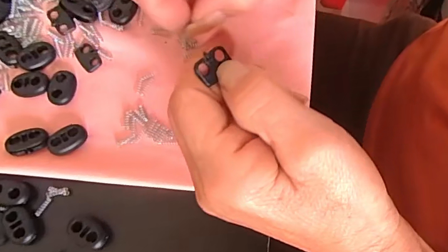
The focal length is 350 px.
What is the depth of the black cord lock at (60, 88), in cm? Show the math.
Edge pixels: (61, 70), (61, 105)
Real size ≈ 2.1 cm
Size in pixels = 105 − 70 = 35 px
Depth = focal length × real size / size in pixels = 350 × 2.1 / 35 = 21.0 cm
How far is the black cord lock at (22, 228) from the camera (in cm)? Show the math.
Edge pixels: (20, 206), (20, 244)
Real size ≈ 2.1 cm
Size in pixels = 244 − 206 = 38 px
Depth = focal length × real size / size in pixels = 350 × 2.1 / 38 = 19.3 cm
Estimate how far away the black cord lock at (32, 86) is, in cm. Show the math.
Edge pixels: (10, 86), (49, 83)
Real size ≈ 2.3 cm
Size in pixels = √((49 − 10)² + (86 − 83)²) = 39 px
Depth = focal length × real size / size in pixels = 350 × 2.3 / 39 = 20.6 cm
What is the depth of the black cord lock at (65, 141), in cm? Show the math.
Edge pixels: (49, 150), (85, 128)
Real size ≈ 2.4 cm
Size in pixels = √((85 − 49)² + (150 − 128)²) = 42 px
Depth = focal length × real size / size in pixels = 350 × 2.4 / 42 = 20.0 cm
